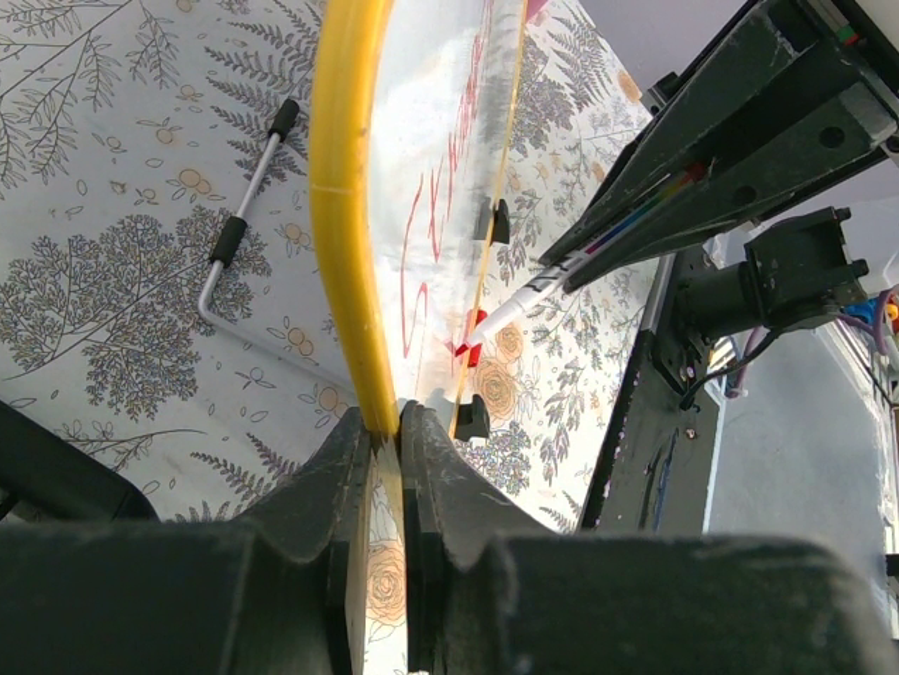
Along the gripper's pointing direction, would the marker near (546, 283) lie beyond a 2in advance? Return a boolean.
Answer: True
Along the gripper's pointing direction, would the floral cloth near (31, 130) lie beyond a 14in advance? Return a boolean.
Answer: False
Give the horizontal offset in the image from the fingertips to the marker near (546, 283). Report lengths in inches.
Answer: Right by 2.5in
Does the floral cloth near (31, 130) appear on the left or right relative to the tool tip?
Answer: Left
